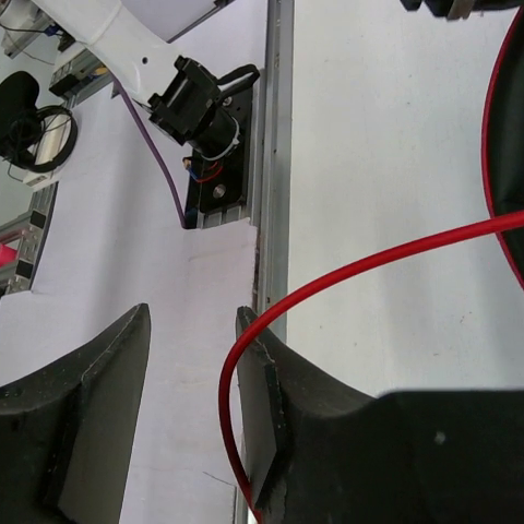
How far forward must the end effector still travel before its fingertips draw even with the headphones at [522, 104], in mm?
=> 69 mm
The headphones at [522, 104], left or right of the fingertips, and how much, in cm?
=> right by 12.4 cm
